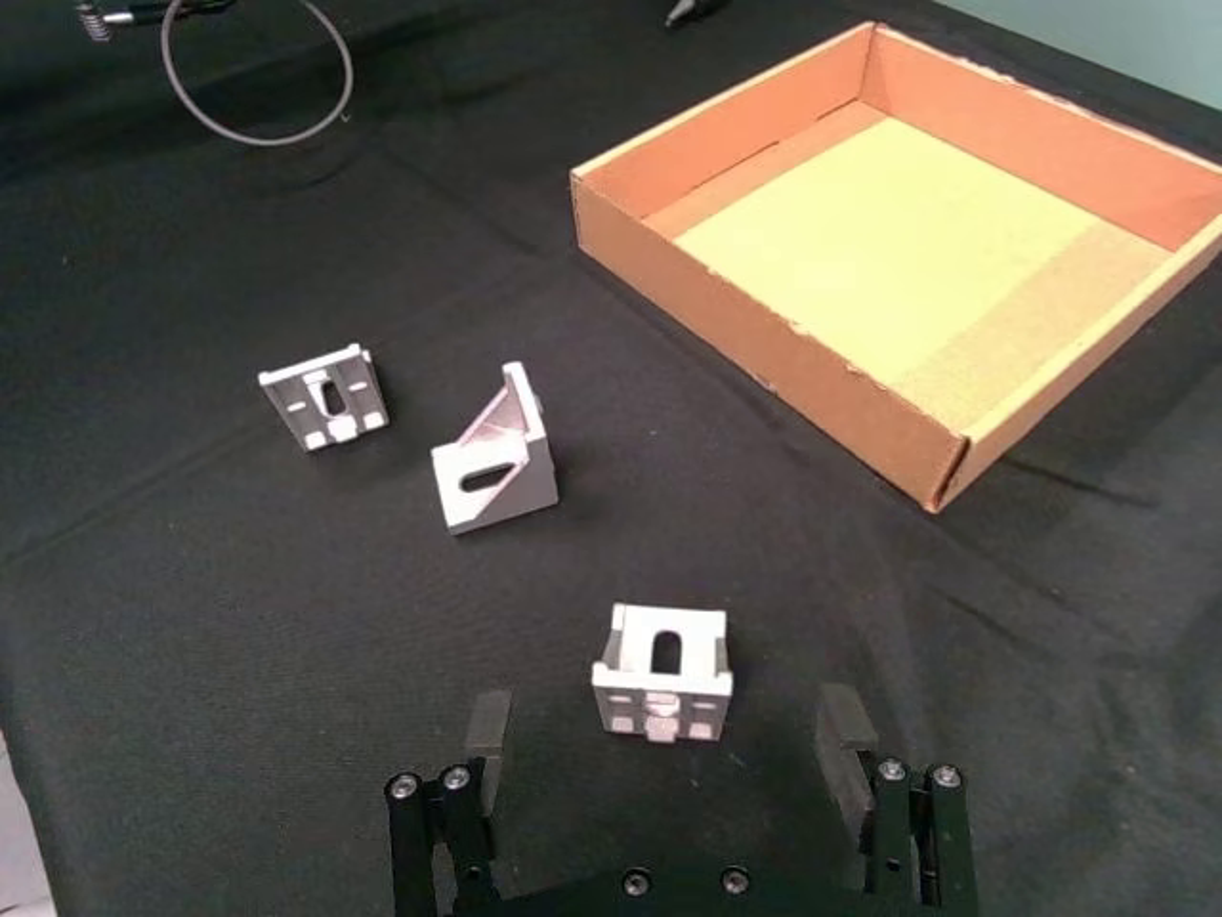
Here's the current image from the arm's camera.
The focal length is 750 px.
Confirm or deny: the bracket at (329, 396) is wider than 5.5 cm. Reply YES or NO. NO
